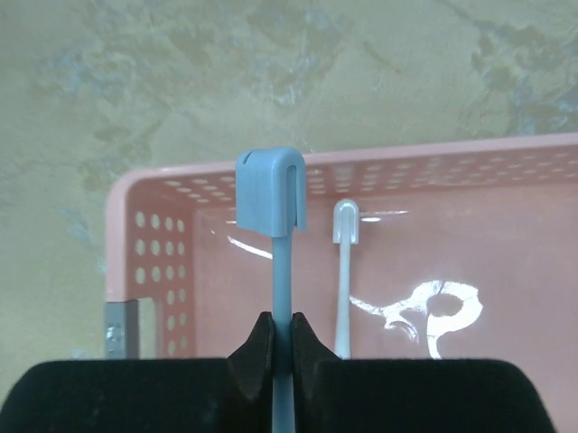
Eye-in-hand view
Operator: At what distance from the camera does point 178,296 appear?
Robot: roughly 24.5 cm
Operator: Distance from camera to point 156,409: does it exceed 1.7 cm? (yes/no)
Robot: yes
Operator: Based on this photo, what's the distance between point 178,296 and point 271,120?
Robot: roughly 13.4 cm
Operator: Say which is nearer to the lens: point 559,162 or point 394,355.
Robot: point 559,162
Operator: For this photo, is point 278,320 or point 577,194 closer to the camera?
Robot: point 278,320
